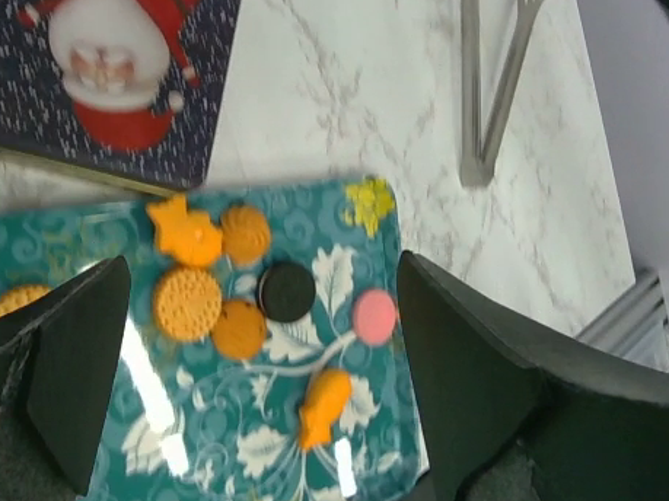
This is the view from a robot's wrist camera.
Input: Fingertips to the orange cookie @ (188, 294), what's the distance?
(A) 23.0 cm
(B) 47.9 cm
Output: A
